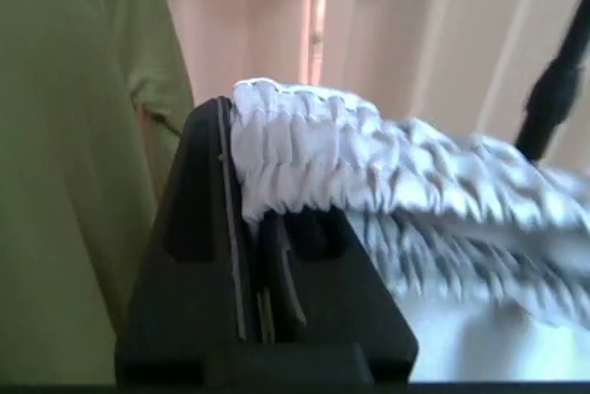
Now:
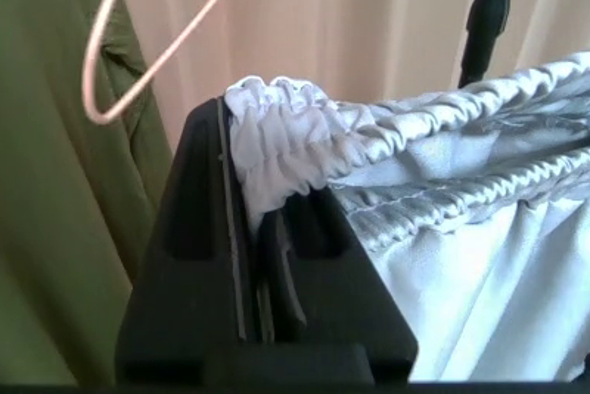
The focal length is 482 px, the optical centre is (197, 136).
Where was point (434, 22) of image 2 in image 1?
[464, 78]
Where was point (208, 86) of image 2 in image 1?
hidden
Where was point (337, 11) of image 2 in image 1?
[362, 60]
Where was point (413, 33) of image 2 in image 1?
[441, 88]
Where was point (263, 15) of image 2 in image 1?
[283, 60]
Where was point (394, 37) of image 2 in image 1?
[421, 91]
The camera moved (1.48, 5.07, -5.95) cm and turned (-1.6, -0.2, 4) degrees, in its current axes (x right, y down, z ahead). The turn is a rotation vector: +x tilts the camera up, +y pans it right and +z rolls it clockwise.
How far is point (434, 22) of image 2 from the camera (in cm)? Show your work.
Match in image 1: (464, 78)
Lens distortion: small
With the camera's turn undone = (464, 78) rotated by (1.6, 0.2, -4) degrees = (462, 45)
Parallax in x = 462 − 434 = 28 px
Pixels from centre = 462 − 197 = 265 px
Depth = (focal length × move right − pixels from centre × move ahead) / parallax = (482 × 1.48 − 265 × (-5.95)) / 28 = (713.36 − (-1576.75)) / 28 = 2290.11 / 28 = 81.8 cm
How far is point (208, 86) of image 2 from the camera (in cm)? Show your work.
Match in image 1: hidden, so can't triangulate
Estimated depth ≈ 76.6 cm
